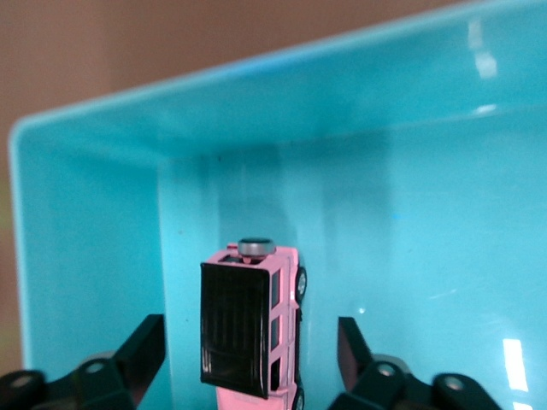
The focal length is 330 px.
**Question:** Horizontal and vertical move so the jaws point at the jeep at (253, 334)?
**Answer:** Left 0.1 cm / down 0.8 cm.

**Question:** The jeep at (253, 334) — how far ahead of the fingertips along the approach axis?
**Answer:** 0.7 cm.

